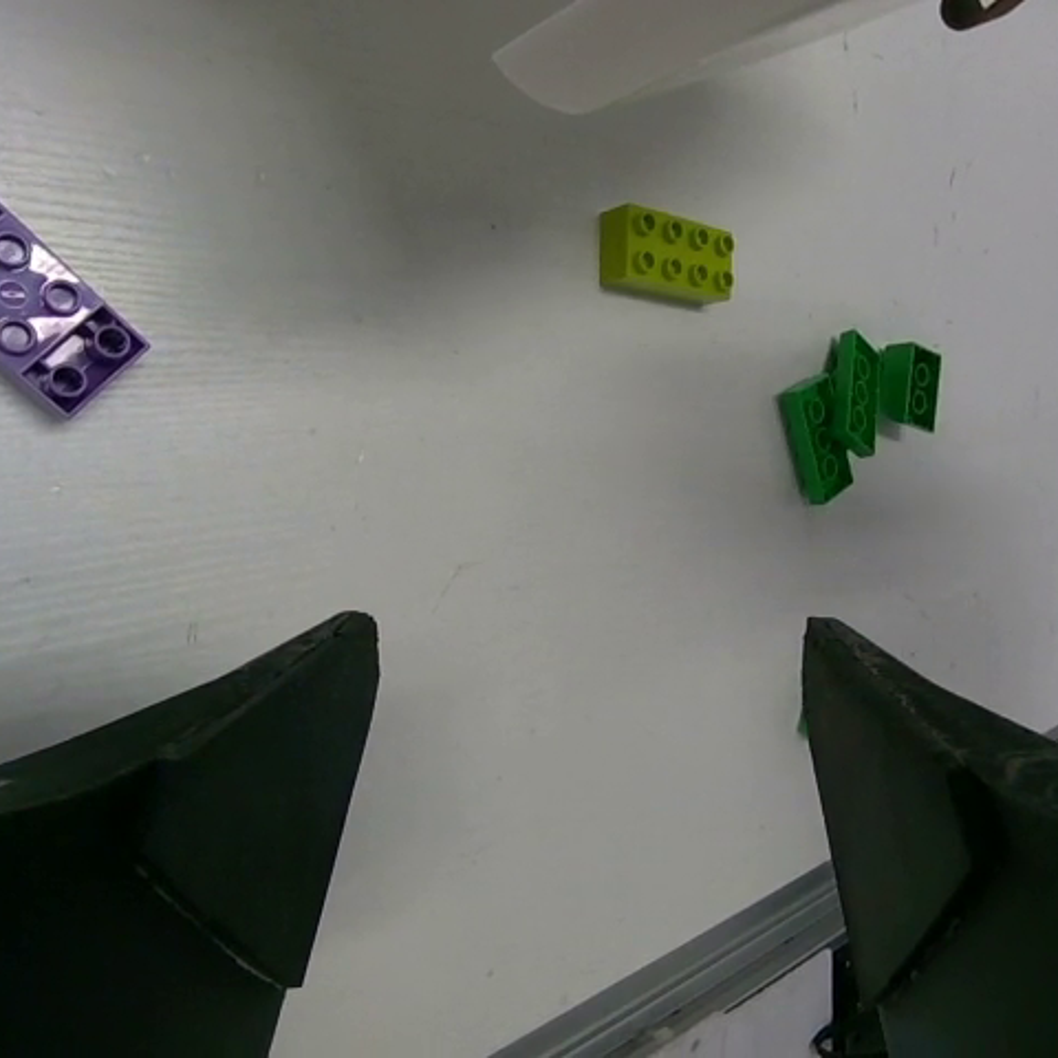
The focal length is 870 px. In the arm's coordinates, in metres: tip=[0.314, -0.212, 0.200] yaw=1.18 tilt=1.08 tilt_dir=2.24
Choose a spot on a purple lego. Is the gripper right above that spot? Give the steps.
Purple lego: at (3, 292)
Spot straight below the gripper: (234, 584)
Error right in the picture ≈ -0.066 m
Error up in the picture ≈ 0.082 m
Picture right, in the arm's axes = (cos(yaw), sin(yaw)) = (cos(1.18), sin(1.18)) = (0.381, 0.925)
Picture up, in the arm's axes = (-sin(yaw), cos(yaw)) = (-0.925, 0.381)
Move = error right × picture right + error up × picture up = -0.066 × (0.381, 0.925) + 0.082 × (-0.925, 0.381) = (-0.101, -0.030) m
New position = tip + move = (0.314, -0.212) + (-0.101, -0.030) = (0.213, -0.242) m
Distance to move = √((-0.101)² + (-0.030)²) = 0.105 m
Lined up (within 0.02 m)? 0.105 ≥ 0.02, so no
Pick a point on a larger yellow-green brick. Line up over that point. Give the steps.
Larger yellow-green brick: at (660, 254)
Spot straight below the gripper: (234, 584)
Error right in the picture ≈ 0.168 m
Error up in the picture ≈ 0.138 m
Picture right, in the arm's axes = (cos(yaw), sin(yaw)) = (cos(1.18), sin(1.18)) = (0.381, 0.925)
Picture up, in the arm's axes = (-sin(yaw), cos(yaw)) = (-0.925, 0.381)
Move = error right × picture right + error up × picture up = 0.168 × (0.381, 0.925) + 0.138 × (-0.925, 0.381) = (-0.064, 0.208) m
New position = tip + move = (0.314, -0.212) + (-0.064, 0.208) = (0.250, -0.004) m
Distance to move = √((-0.064)² + 0.208²) = 0.218 m
Lined up to begin with (within 0.02 m)? 0.218 ≥ 0.02, so no
